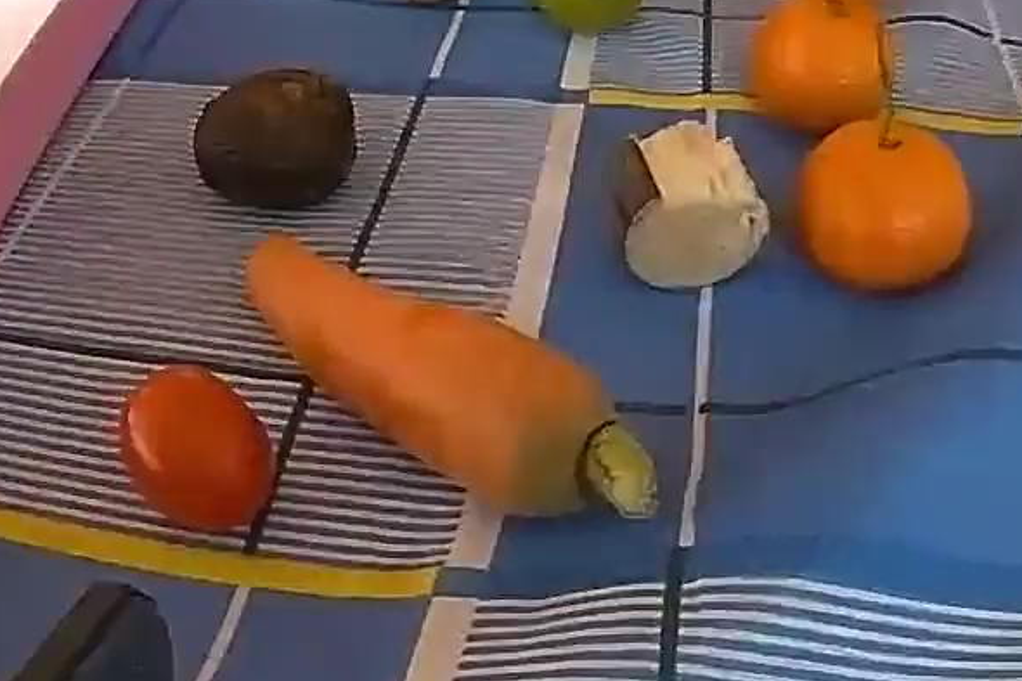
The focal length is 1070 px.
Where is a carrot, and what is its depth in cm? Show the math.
Position in the image: (489, 404)
Opposite edges: (413, 453), (487, 318)
Apparent span = √((487 - 413)² + (453 - 318)²) = 154 px
Actual span ≈ 2.8 cm
Distance = focal length × actual span / apparent span = 1070 × 2.8 / 154 = 19.5 cm
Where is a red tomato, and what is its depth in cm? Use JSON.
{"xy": [191, 442], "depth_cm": 17.4}
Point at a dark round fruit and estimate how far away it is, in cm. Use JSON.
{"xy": [278, 137], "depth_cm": 24.3}
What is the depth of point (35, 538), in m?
0.178
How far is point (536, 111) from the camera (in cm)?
28.3
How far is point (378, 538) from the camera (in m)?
0.183
